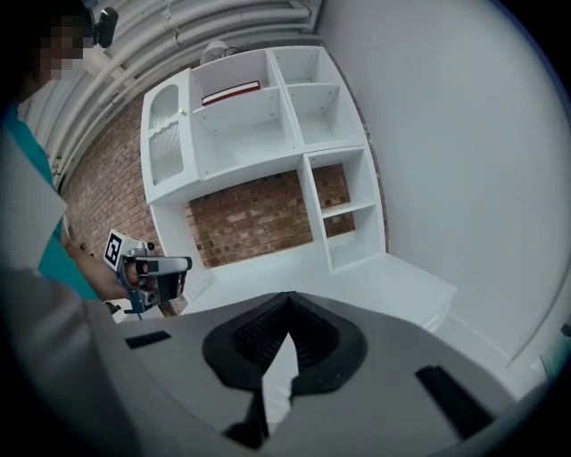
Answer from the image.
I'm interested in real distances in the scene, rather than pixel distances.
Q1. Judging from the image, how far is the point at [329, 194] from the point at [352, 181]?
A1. Approximately 18.8 cm.

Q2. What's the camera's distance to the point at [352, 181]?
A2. Approximately 65.4 cm.

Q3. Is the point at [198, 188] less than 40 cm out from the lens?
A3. No.

